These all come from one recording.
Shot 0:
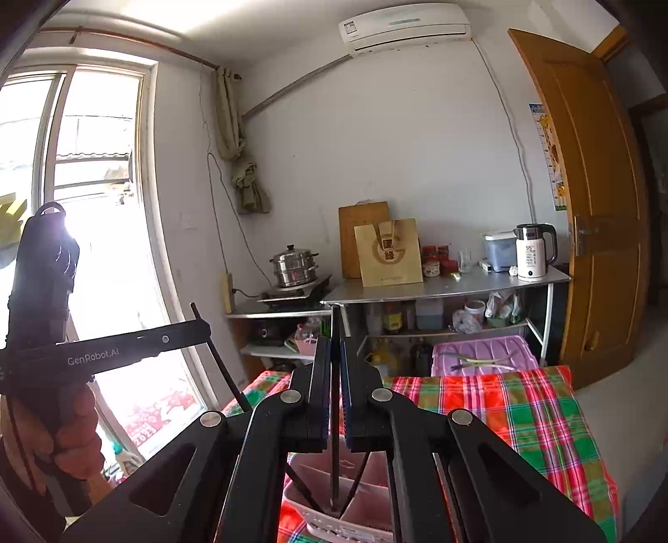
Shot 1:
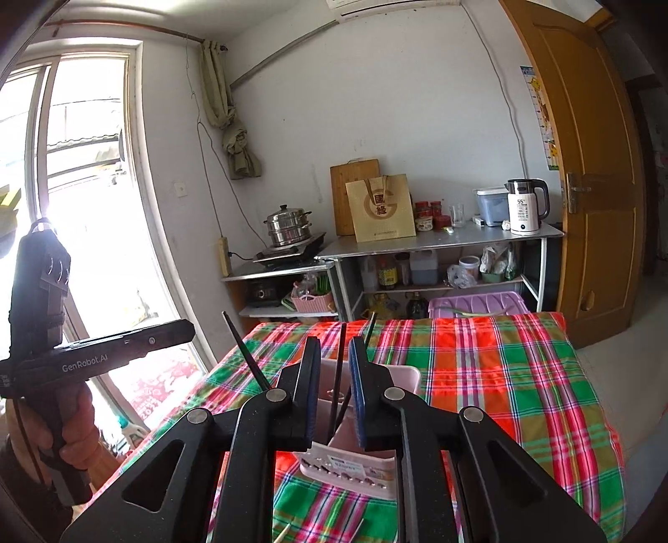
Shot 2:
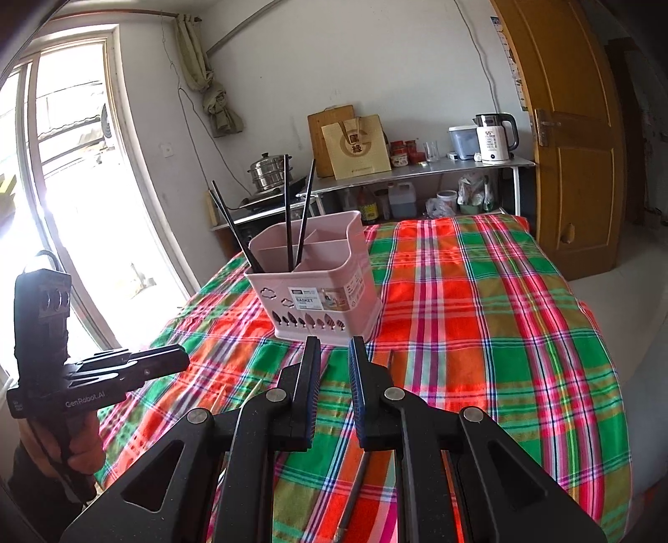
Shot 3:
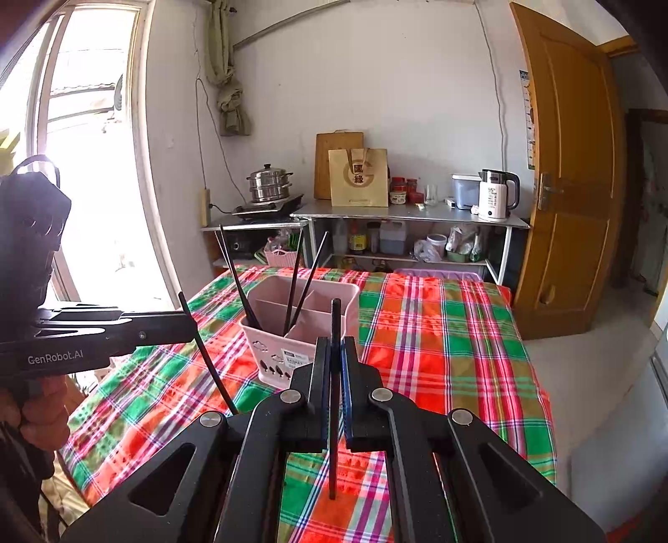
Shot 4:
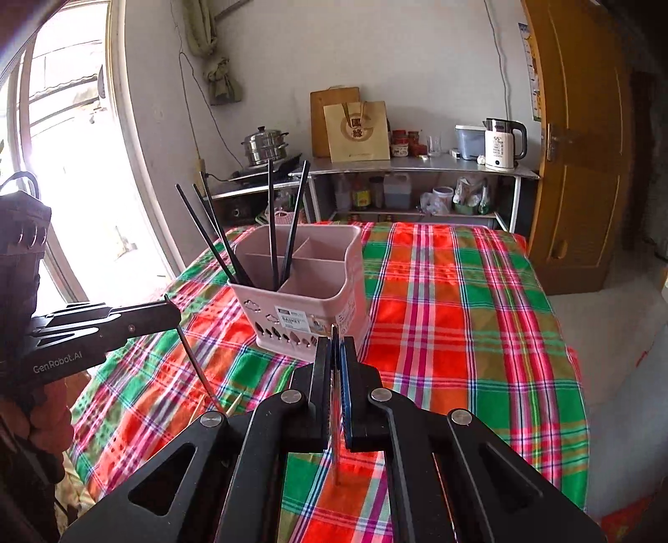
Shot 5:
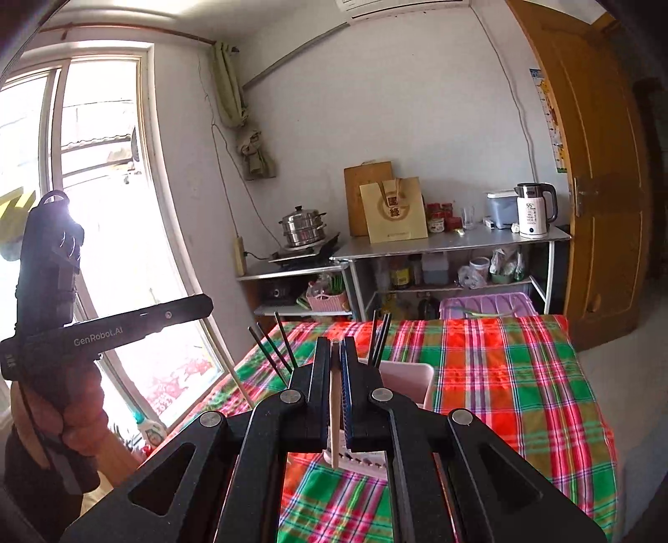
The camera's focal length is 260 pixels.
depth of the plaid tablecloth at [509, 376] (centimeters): 35.3
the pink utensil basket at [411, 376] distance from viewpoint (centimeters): 29.1
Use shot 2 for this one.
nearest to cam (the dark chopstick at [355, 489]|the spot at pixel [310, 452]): dark chopstick at [355, 489]
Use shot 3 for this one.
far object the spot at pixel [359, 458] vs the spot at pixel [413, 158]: spot at pixel [413, 158]
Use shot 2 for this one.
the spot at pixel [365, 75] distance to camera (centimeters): 118.3
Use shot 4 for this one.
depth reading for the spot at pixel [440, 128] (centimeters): 120.7
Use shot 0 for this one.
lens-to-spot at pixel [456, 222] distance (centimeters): 133.0
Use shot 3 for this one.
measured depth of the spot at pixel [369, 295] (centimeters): 56.8
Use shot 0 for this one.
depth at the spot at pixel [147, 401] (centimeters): 155.8
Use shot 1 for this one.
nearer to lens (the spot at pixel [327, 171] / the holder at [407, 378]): holder at [407, 378]
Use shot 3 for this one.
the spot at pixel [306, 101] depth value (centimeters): 138.7
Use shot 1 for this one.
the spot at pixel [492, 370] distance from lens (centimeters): 35.5
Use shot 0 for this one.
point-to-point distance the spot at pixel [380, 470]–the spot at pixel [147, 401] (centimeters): 222.1
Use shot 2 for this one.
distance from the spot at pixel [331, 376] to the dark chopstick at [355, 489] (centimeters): 13.6
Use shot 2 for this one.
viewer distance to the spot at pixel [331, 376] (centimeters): 27.9
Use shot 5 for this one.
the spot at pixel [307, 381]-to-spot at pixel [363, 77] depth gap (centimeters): 113.3
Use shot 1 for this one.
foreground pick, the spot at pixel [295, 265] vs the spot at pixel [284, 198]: spot at pixel [295, 265]
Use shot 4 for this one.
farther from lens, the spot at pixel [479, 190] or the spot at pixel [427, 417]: spot at pixel [479, 190]
